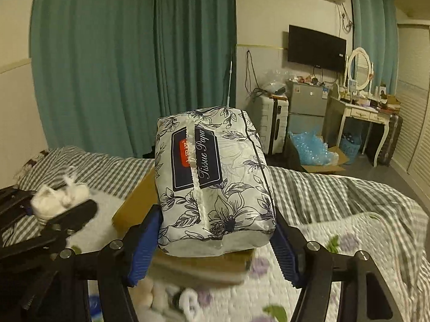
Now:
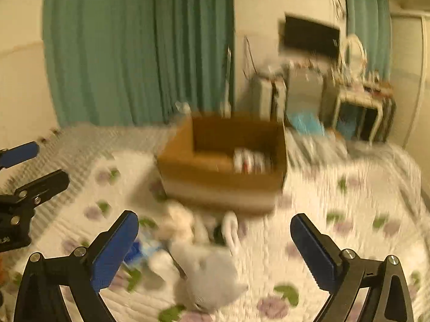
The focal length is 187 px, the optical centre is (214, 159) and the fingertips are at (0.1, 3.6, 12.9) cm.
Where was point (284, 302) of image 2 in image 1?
out of view
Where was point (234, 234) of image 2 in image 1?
[193, 305]
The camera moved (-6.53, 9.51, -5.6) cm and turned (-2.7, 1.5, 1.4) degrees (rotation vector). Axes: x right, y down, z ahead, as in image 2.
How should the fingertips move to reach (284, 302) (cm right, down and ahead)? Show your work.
Match in image 1: out of view, so can't triangulate
Estimated depth ≈ 19.7 cm
Right of the camera ≈ 10.2 cm
Down from the camera ≈ 20.7 cm
From the fingertips = (right, down, depth) − fingertips = (10.2, 20.7, 19.7) − (0.1, 3.6, 12.9) = (10.1, 17.1, 6.8) cm
Between the fingers? no
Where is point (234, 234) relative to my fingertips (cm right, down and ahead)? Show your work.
Match in image 1: (193, 305)
Lens distortion: too large to triangulate
Estimated depth ≈ 28.7 cm
Right of the camera ≈ 3.2 cm
Down from the camera ≈ 12.3 cm
From the fingertips = (right, down, depth) − fingertips = (3.2, 12.3, 28.7) − (0.1, 3.6, 12.9) = (3.1, 8.7, 15.8) cm
Between the fingers? no
